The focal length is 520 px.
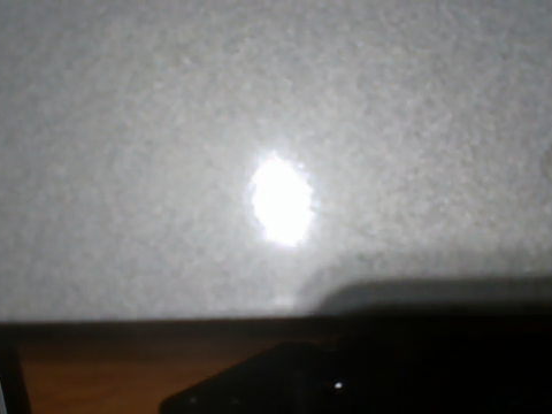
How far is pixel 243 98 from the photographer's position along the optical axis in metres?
0.068

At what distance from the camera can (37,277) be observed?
6.8 centimetres

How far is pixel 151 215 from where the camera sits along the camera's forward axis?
0.068 m

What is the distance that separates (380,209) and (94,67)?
0.139 ft

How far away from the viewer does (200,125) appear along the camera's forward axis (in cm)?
6.8

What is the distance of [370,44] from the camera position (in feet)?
0.222

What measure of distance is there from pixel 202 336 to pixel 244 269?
28.1cm

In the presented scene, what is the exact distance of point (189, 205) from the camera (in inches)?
2.65

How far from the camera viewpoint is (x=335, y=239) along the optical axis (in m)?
0.065

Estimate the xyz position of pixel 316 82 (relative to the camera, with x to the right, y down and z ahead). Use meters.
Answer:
(0.005, -0.016, 0.068)

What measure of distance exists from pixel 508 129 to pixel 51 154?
59 mm

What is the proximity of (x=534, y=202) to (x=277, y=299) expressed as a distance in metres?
0.034

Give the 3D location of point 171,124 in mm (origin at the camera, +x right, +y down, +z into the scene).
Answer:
(-14, -11, 69)

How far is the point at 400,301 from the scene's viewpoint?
64mm

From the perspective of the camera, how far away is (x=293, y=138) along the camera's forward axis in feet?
0.220

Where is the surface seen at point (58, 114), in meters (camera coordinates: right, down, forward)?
(-0.029, -0.012, 0.070)

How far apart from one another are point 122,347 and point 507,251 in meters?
0.314

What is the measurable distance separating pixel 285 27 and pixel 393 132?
0.066 feet
